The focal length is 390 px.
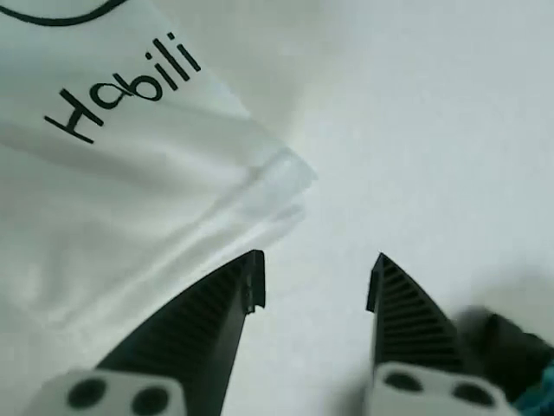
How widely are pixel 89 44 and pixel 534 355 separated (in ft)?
0.859

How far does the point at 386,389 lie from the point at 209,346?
0.040 meters

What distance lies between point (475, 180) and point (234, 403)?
0.181m

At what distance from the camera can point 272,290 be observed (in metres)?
0.207

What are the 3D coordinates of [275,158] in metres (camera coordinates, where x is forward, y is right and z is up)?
(0.186, -0.005, 0.024)

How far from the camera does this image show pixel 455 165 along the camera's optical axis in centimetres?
19.6

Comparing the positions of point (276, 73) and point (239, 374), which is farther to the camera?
point (239, 374)

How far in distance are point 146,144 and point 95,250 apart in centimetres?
5.9

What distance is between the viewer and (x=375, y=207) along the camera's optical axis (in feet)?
0.652

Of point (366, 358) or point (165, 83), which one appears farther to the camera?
point (366, 358)

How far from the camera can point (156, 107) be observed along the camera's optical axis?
17.4 centimetres

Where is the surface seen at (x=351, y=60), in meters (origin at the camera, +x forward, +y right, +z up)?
(0.176, 0.030, 0.066)

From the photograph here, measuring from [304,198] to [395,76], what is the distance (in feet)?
0.230

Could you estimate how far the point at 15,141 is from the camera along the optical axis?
0.567ft

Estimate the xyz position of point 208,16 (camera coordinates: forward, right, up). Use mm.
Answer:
(165, -32, 81)

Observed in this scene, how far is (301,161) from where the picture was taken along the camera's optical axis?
18.8cm

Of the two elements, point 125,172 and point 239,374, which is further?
point 239,374

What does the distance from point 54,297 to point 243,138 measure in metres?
0.125

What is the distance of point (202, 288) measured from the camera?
4.33 inches

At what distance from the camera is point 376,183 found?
0.195 meters

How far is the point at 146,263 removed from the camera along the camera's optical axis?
19.6 centimetres
